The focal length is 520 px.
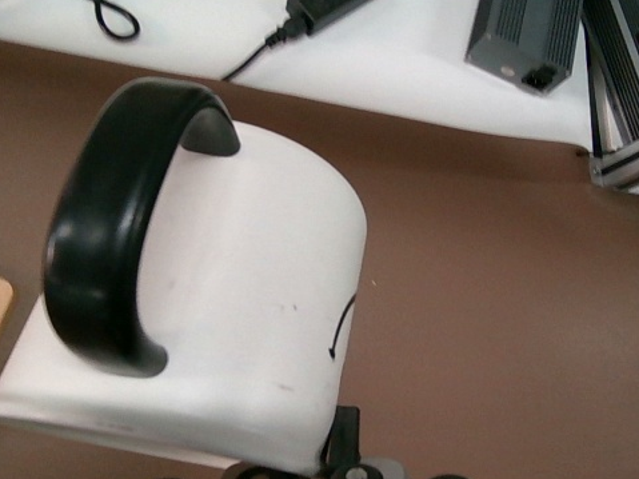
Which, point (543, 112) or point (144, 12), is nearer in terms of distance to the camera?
point (144, 12)

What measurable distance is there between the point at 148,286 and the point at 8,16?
540 millimetres

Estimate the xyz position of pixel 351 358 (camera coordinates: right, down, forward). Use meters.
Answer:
(0.032, 0.118, 0.510)

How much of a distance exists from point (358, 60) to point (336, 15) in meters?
0.057

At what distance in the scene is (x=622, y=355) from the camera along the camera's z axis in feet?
1.916

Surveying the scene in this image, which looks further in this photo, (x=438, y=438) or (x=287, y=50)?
(x=287, y=50)

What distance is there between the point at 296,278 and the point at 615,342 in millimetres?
589

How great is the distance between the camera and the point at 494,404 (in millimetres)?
532

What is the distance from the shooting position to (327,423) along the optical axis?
0.136m

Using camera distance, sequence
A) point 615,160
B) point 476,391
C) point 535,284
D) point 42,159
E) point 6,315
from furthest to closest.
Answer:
point 615,160 > point 535,284 > point 476,391 > point 42,159 > point 6,315

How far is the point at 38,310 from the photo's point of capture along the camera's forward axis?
126 mm

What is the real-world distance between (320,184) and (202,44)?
0.488 m

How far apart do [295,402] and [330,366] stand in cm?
1.6

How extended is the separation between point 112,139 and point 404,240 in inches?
18.89

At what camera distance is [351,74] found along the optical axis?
1.990 ft

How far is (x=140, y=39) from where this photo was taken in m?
0.555

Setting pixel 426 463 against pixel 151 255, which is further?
pixel 426 463

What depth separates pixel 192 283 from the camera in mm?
120

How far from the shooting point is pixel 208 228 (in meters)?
0.125

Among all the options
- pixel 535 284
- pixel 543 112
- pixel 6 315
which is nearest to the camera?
pixel 6 315

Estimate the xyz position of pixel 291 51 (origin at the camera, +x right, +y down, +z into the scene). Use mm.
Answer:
(-31, -215, 595)

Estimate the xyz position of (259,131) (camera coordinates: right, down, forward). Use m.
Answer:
(-0.016, -0.029, 0.139)

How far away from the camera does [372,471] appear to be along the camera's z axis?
12.0cm
